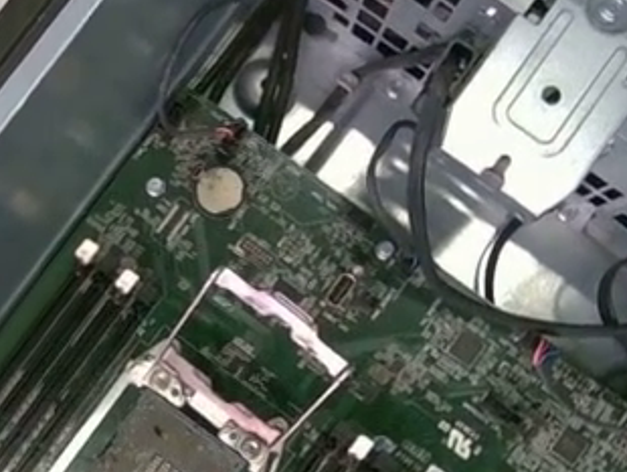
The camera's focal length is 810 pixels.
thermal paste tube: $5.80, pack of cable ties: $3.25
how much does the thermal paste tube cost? the thermal paste tube costs $5.80.
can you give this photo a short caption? inside of an open computer case
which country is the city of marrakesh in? morocco
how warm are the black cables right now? can't tell from a photo
If I'm looking through this camera, how far away is the point at (257, 351)? Tell me briefly. It's about 335 mm away.
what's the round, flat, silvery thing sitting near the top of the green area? a coin cell battery
